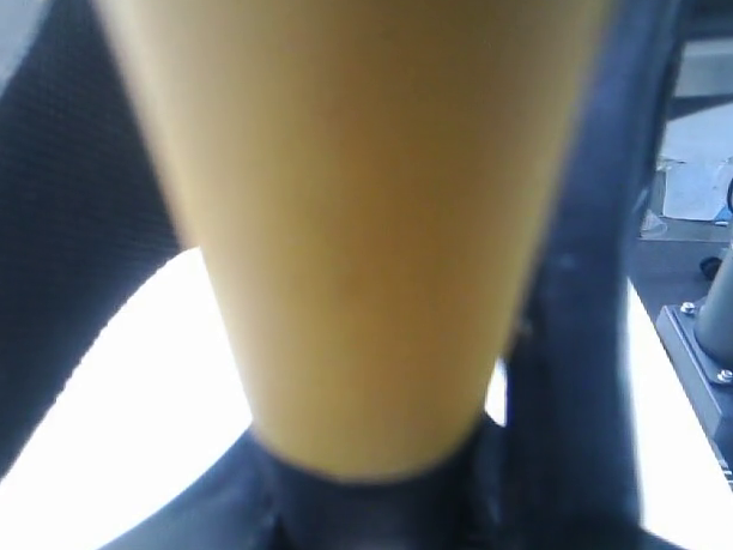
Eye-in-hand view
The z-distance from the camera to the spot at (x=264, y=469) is 7.2 cm.
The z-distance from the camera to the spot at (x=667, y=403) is 44.0 cm.
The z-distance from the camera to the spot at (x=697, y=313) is 45.8 cm.
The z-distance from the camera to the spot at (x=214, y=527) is 6.3 cm.
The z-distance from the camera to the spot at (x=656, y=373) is 46.1 cm.
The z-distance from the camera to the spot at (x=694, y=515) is 37.0 cm.
